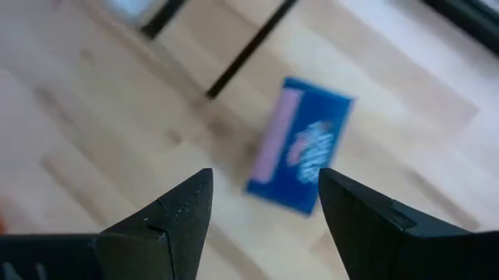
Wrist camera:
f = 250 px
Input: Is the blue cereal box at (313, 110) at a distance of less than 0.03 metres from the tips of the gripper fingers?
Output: No
